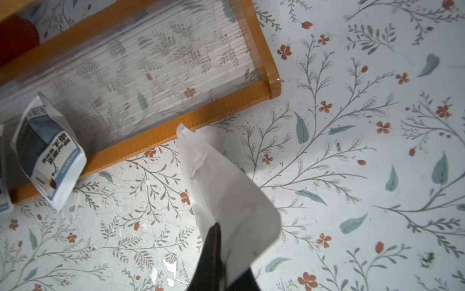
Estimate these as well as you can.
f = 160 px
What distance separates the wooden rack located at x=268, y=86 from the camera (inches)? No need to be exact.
7 inches

